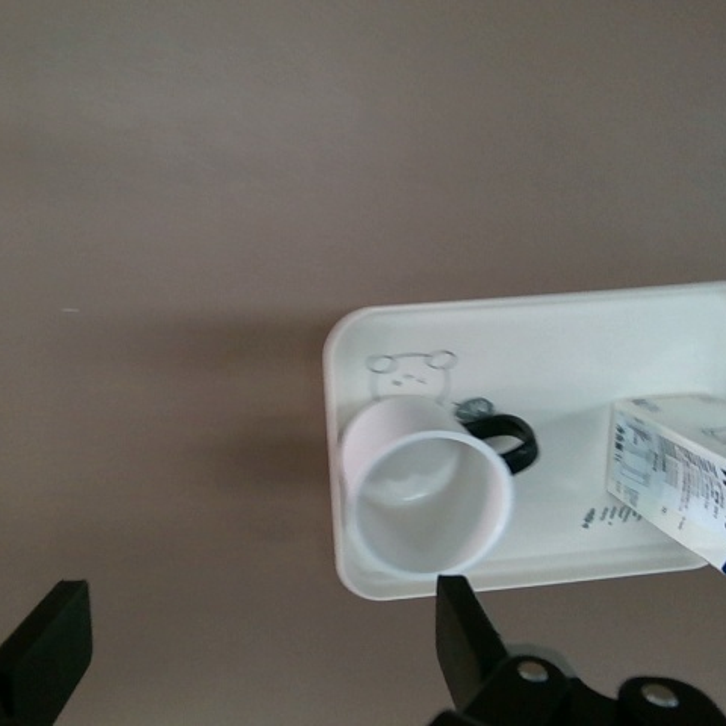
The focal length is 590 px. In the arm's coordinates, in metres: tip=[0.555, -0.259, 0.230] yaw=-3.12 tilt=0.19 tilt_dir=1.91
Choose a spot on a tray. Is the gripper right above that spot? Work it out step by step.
Tray: pixel (549, 359)
Where the gripper would land: (267, 369)
Offset right in the image ≈ 0.195 m
Offset up in the image ≈ 0.001 m
Image right, in the arm's axes = (cos(yaw), sin(yaw)) = (cos(-3.12), sin(-3.12)) = (-1.000, -0.022)
Image up, in the arm's axes = (-sin(yaw), cos(yaw)) = (0.022, -1.000)
Move = offset right * image right + offset up * image up = 0.195 * (-1.000, -0.022) + 0.001 * (0.022, -1.000) = (-0.195, -0.005) m
Target = tip + move = (0.555, -0.259) + (-0.195, -0.005) = (0.360, -0.264) m
Length of the move = sqrt((-0.195)^2 + (-0.005)^2) = 0.195 m
Lined up (within 0.02 m)? 0.195 >= 0.02, so no
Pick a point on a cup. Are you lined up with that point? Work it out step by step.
Cup: pixel (428, 492)
Where the gripper would land: (267, 369)
Offset right in the image ≈ 0.113 m
Offset up in the image ≈ -0.096 m
Image right, in the arm's axes = (cos(yaw), sin(yaw)) = (cos(-3.12), sin(-3.12)) = (-1.000, -0.022)
Image up, in the arm's axes = (-sin(yaw), cos(yaw)) = (0.022, -1.000)
Move = offset right * image right + offset up * image up = 0.113 * (-1.000, -0.022) + (-0.096) * (0.022, -1.000) = (-0.115, 0.094) m
Target = tip + move = (0.555, -0.259) + (-0.115, 0.094) = (0.440, -0.165) m
Length of the move = sqrt((-0.115)^2 + 0.094^2) = 0.149 m
Lined up (within 0.02 m)? 0.149 >= 0.02, so no
